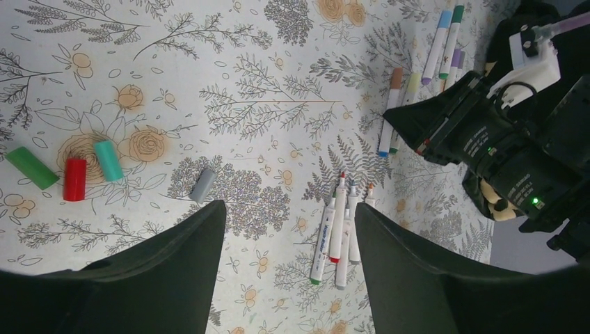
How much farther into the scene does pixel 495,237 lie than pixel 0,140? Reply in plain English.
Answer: Around 48.3 centimetres deeper.
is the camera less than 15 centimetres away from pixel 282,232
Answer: no
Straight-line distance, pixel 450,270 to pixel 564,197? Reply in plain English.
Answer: About 24.5 centimetres apart.
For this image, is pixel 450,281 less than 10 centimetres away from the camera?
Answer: yes
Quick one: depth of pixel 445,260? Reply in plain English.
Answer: Close to 7.8 centimetres.
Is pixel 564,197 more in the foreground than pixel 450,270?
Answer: no
